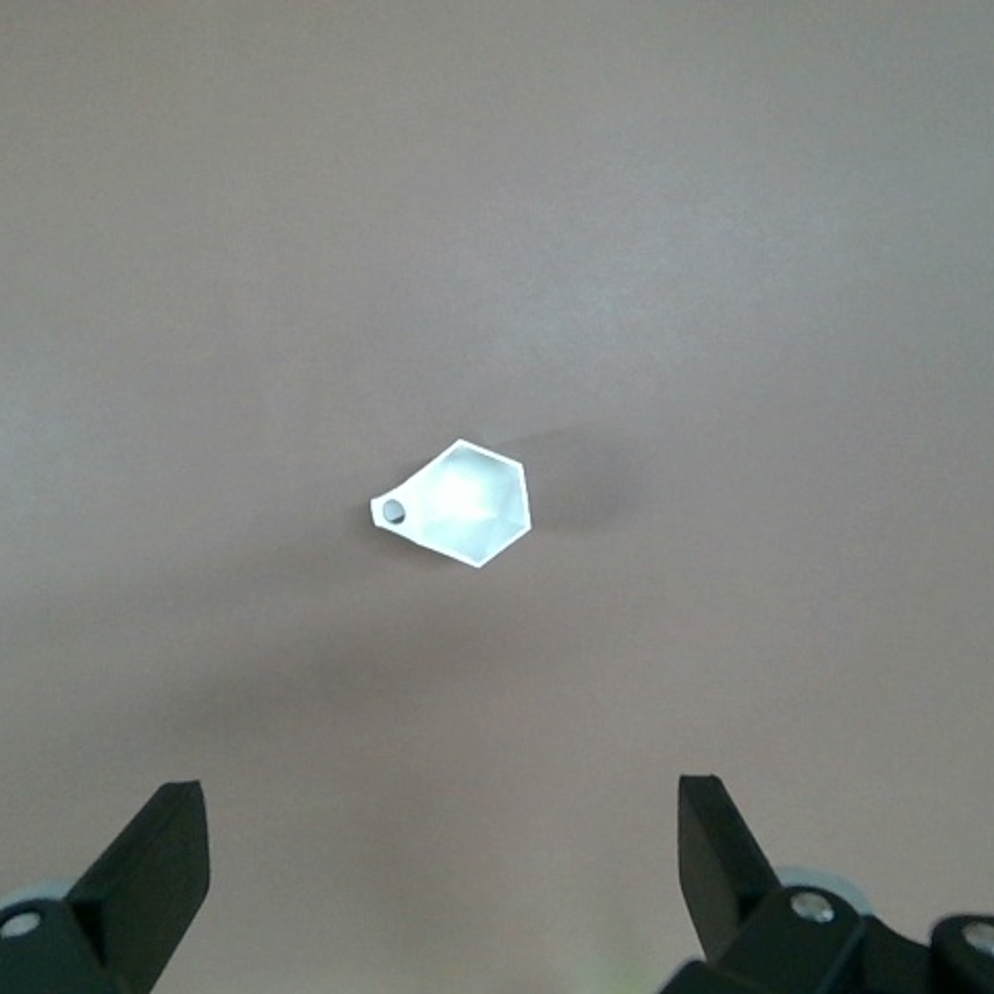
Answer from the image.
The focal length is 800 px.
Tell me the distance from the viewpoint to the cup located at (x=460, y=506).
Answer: Looks like 621 millimeters.
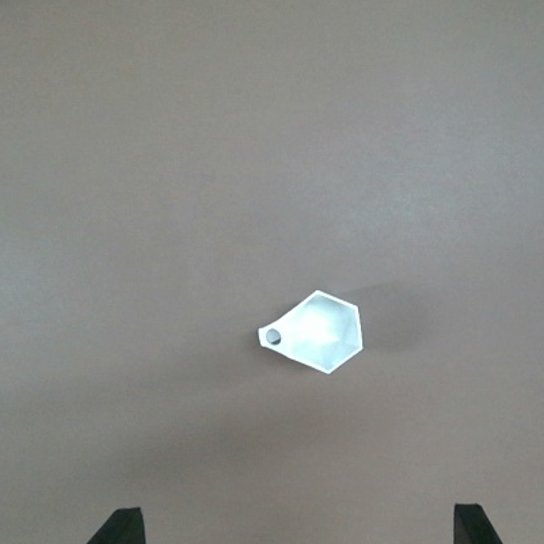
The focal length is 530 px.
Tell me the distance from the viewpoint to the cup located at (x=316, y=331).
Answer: Looks like 627 millimeters.
